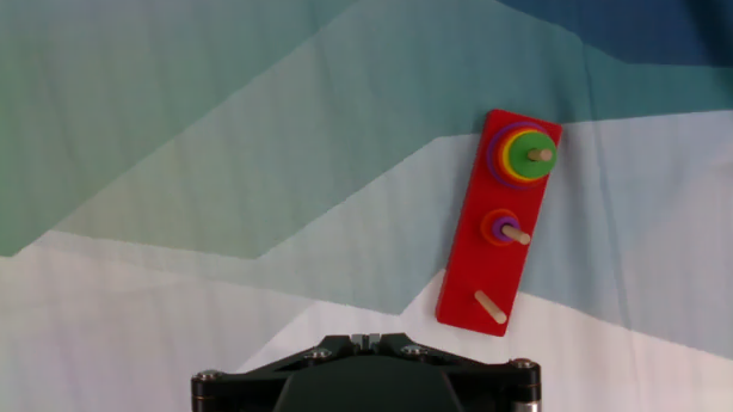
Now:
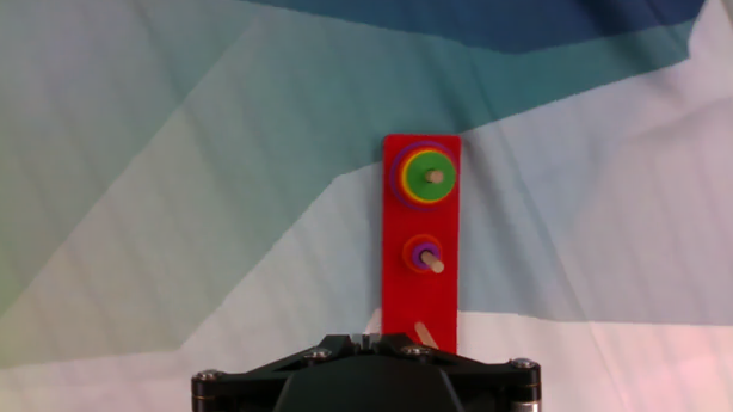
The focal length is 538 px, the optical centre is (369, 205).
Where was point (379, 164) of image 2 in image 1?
[477, 135]
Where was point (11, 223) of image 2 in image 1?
[128, 109]
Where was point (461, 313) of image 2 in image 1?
[519, 293]
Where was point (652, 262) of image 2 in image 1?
[704, 287]
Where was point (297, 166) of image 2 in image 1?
[402, 119]
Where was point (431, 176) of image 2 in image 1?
[539, 153]
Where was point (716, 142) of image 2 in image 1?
out of view
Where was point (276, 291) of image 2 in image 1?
[354, 231]
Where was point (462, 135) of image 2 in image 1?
[563, 126]
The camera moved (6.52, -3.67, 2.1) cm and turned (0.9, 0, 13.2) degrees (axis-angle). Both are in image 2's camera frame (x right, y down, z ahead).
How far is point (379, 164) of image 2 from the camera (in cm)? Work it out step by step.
Match in image 1: (477, 135)
Lens distortion: small
Corrected for the turn = (477, 135) rotated by (-0.9, 0, -13.2) degrees = (459, 121)
Parallax in x = 459 - 379 = 80 px
Pixels from centre = 459 - 369 = 90 px
Depth = (focal length * move right - pixels from centre * move ahead) / parallax = (538 * 6.52 - 90 * 2.1) / 80 = (3507.76 - 189) / 80 = 3318.76 / 80 = 41.5 cm
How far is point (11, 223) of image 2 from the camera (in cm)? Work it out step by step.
Match in image 1: (128, 109)
Lens distortion: small
Corrected for the turn = (128, 109) rotated by (-0.9, 0, -13.2) degrees = (114, 175)
Parallax in x = 114 - 11 = 103 px
Pixels from centre = 114 - 369 = -255 px
Depth = (focal length * move right - pixels from centre * move ahead) / parallax = (538 * 6.52 - (-255) * 2.1) / 103 = (3507.76 - (-535.5)) / 103 = 4043.26 / 103 = 39.3 cm
